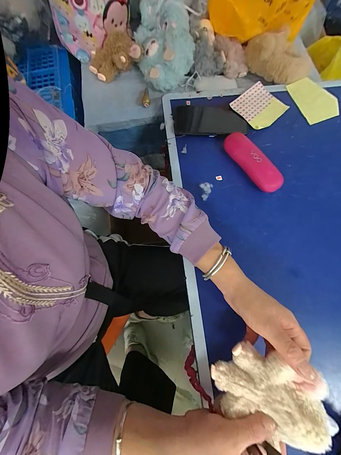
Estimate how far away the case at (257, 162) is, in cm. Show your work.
Edge pixels: (229, 134), (278, 189)
Real size ≈ 15.5 cm
Size in pixels = √((278 - 229)² + (189 - 134)²) = 74 px
Focal length ≈ 180 px
Distance from the camera = focal length × real size / size in pixels = 180 × 15.5 / 74 = 37.7 cm
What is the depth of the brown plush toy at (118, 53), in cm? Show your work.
Edge pixels: (94, 74), (132, 39)
Real size ≈ 13.1 cm
Size in pixels = √((132 - 94)² + (74 - 39)²) = 52 px
Distance from the camera = focal length × real size / size in pixels = 180 × 13.1 / 52 = 45.3 cm
